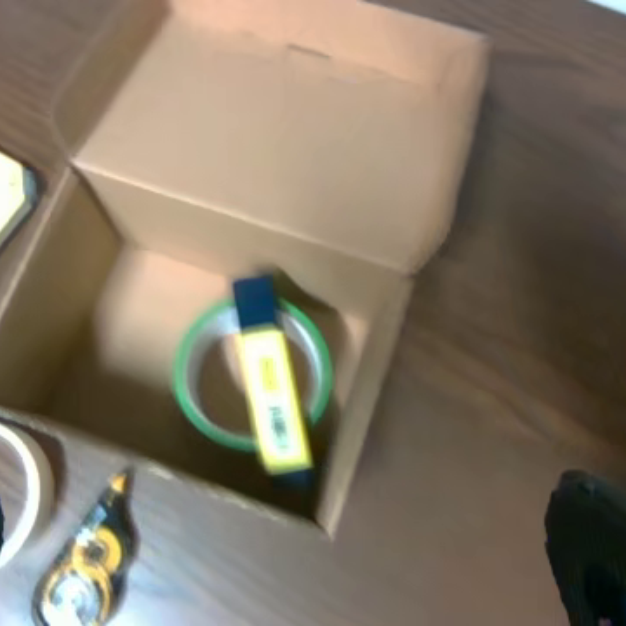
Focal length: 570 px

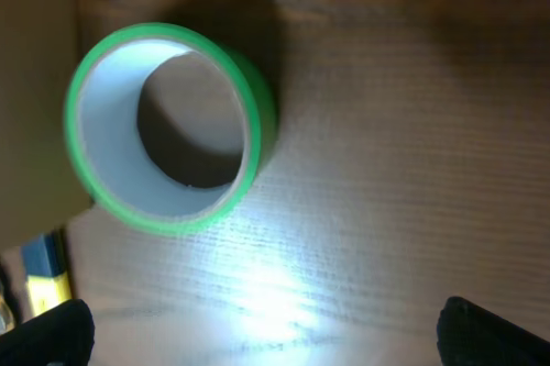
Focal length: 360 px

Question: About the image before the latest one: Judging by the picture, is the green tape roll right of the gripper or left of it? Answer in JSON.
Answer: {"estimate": "left"}

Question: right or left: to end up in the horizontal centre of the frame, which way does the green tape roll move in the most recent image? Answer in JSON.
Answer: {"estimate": "right"}

